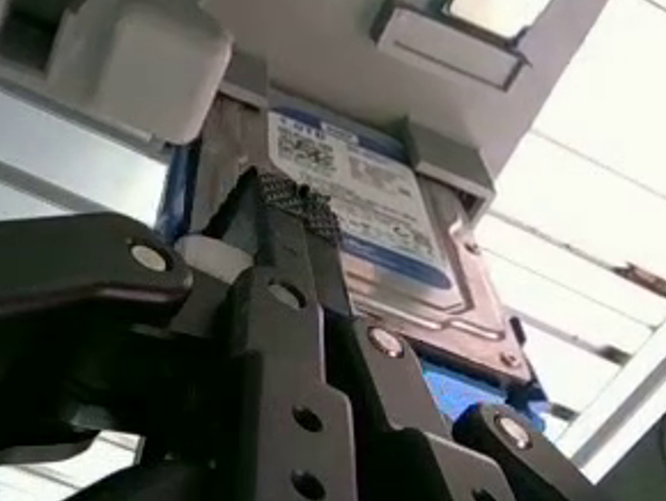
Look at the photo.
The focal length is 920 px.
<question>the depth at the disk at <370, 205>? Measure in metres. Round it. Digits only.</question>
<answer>0.30</answer>
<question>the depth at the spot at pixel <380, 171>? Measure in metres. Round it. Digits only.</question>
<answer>0.33</answer>
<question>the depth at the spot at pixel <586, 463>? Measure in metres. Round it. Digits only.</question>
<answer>0.48</answer>
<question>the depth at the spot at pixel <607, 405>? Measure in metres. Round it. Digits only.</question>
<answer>0.46</answer>
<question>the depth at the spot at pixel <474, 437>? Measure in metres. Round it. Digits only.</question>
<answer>0.12</answer>
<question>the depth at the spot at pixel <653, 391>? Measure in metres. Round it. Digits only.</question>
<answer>0.46</answer>
